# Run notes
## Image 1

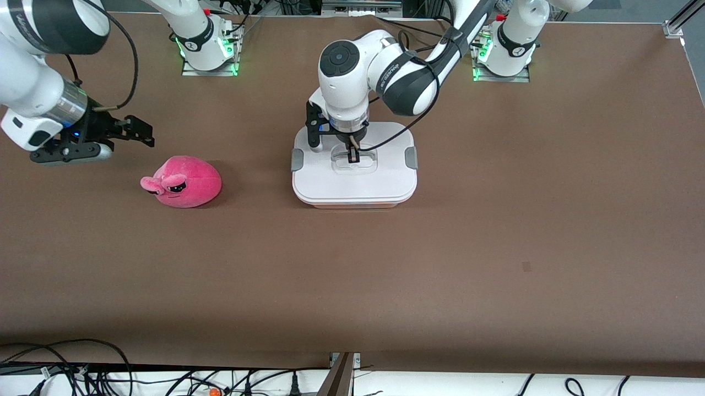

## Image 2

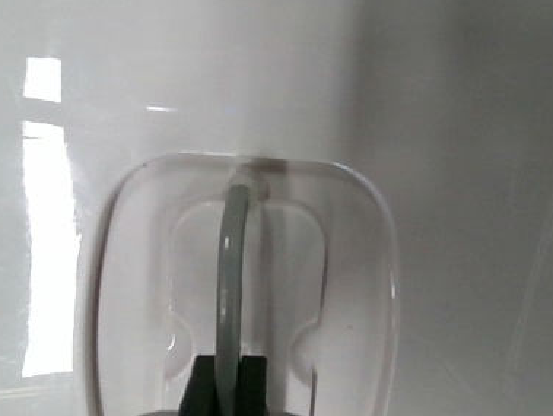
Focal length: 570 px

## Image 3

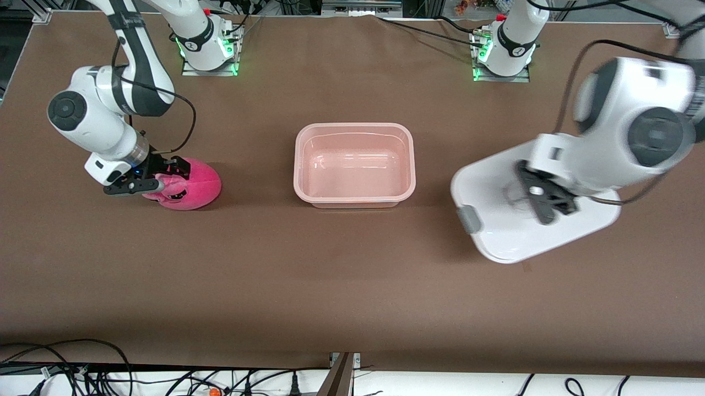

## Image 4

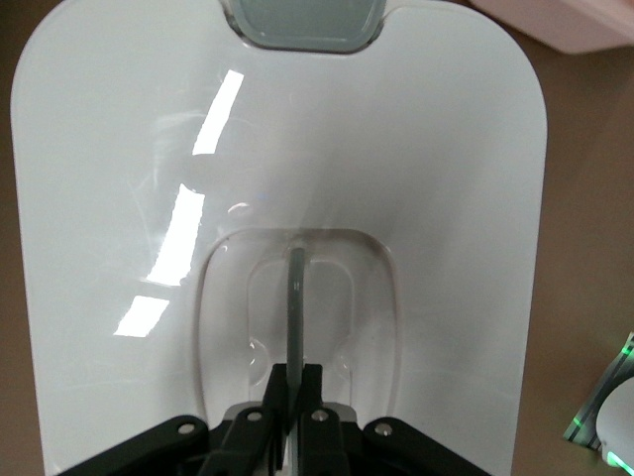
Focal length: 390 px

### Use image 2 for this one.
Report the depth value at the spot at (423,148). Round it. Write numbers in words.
twenty-two centimetres

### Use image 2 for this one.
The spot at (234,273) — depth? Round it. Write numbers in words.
eighteen centimetres

